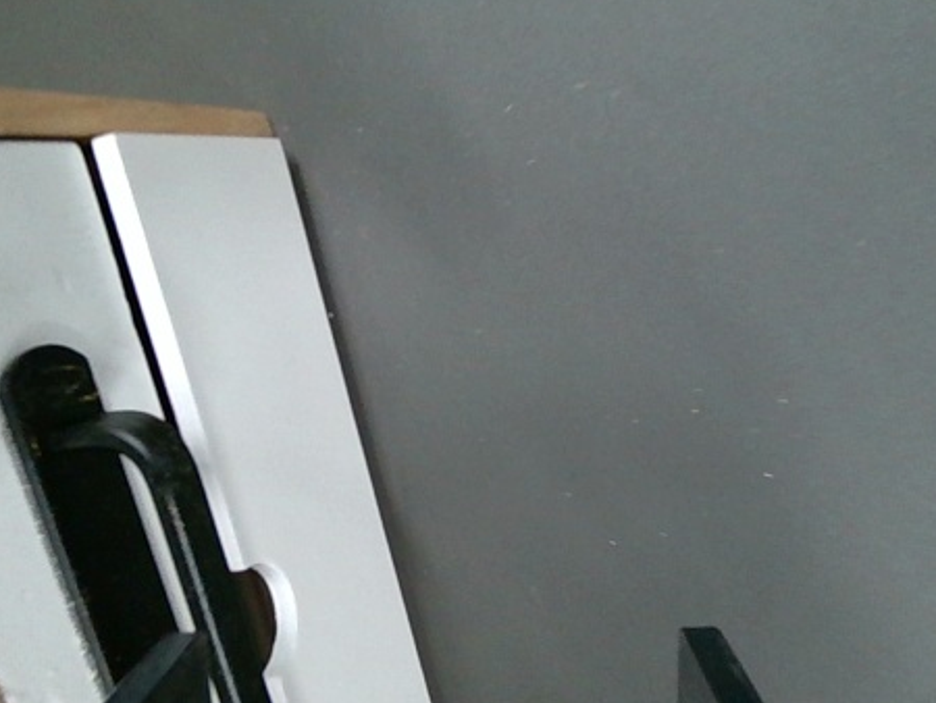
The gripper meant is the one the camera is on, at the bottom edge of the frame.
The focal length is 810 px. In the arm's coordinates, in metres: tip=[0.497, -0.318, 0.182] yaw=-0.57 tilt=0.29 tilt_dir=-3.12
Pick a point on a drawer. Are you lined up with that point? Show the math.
Drawer: pixel (273, 496)
Going straight down, the gripper lands at: (581, 414)
Error right in the picture: about -0.092 m
Error up in the picture: about -0.004 m
Picture right, in the arm's axes = (cos(yaw), sin(yaw)) = (cos(-0.57), sin(-0.57)) = (0.842, -0.540)
Picture up, in the arm's axes = (-sin(yaw), cos(yaw)) = (0.540, 0.842)
Move = error right * picture right + error up * picture up = -0.092 * (0.842, -0.540) + (-0.004) * (0.540, 0.842) = (-0.080, 0.046) m
New position = tip + move = (0.497, -0.318) + (-0.080, 0.046) = (0.417, -0.272) m
Distance to move = sqrt((-0.080)^2 + 0.046^2) = 0.092 m
Lined up (within 0.02 m)? 0.092 >= 0.02, so no
